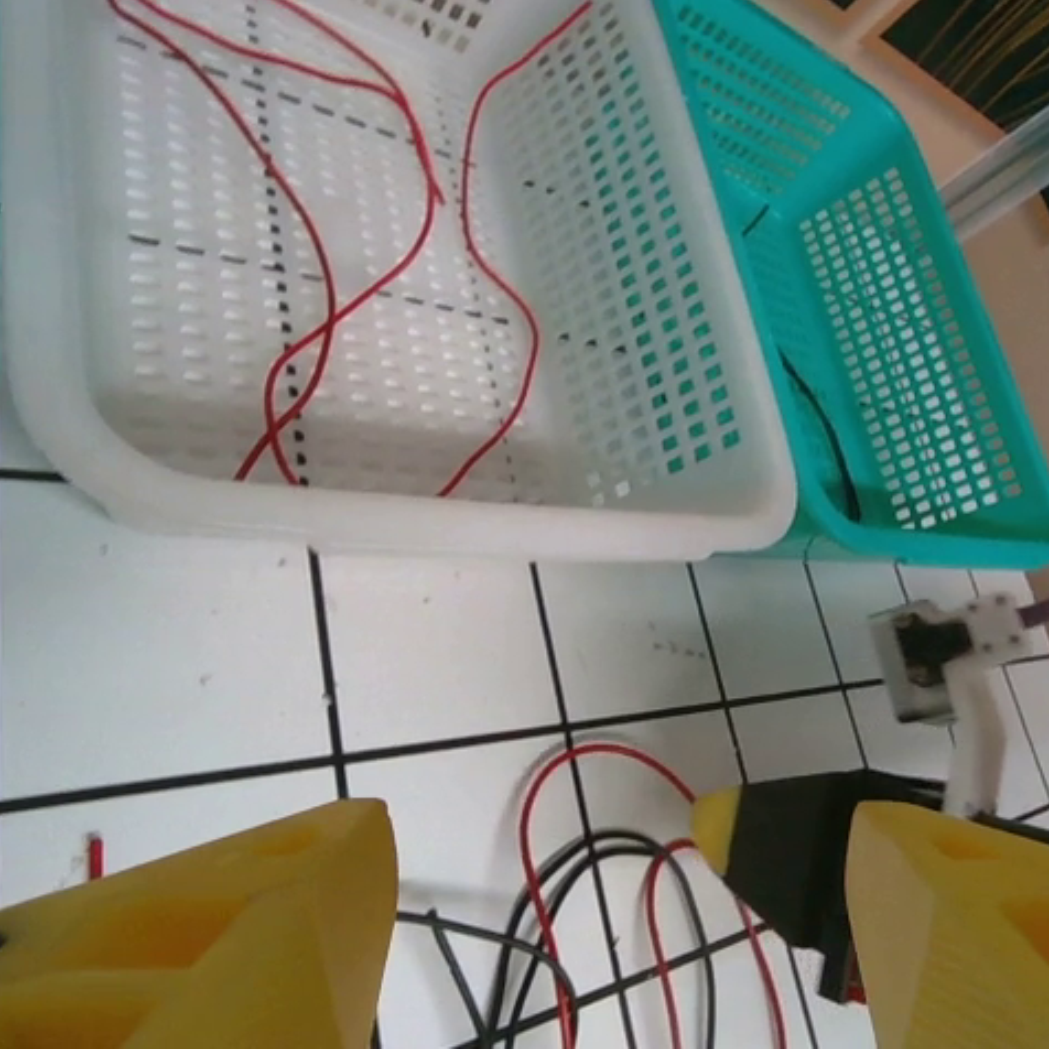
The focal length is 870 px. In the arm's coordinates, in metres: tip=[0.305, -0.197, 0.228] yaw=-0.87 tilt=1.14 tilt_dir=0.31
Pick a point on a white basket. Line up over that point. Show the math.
White basket: at (161, 278)
Going straight down, the gripper lands at: (111, 961)
Error right in the image ≈ -0.046 m (measured parallel to the ground, though from here the point appears right of the landing spot)
Error up in the image ≈ 0.222 m
Image right, in the arm's axes = (cos(yaw), sin(yaw)) = (cos(-0.87), sin(-0.87)) = (0.645, -0.764)
Image up, in the arm's axes = (-sin(yaw), cos(yaw)) = (0.764, 0.645)
Move = error right × image right + error up × image up = -0.046 × (0.645, -0.764) + 0.222 × (0.764, 0.645) = (0.140, 0.178) m
New position = tip + move = (0.305, -0.197) + (0.140, 0.178) = (0.445, -0.019) m
Distance to move = √(0.140² + 0.178²) = 0.226 m
Lined up before the move (within 0.02 m)? 0.226 ≥ 0.02, so no
